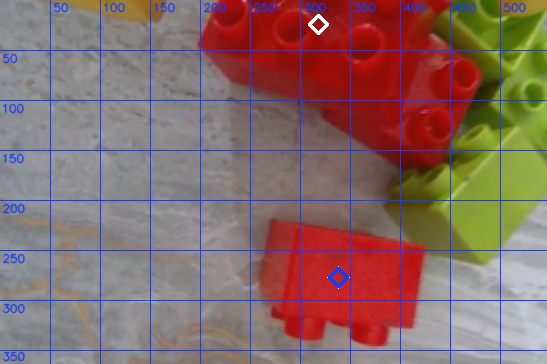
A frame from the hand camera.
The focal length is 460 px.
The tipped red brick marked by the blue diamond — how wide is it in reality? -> 0.020 m
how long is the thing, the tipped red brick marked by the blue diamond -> 0.041 m
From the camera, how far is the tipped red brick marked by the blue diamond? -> 0.099 m
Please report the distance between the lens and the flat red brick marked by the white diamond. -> 0.101 m
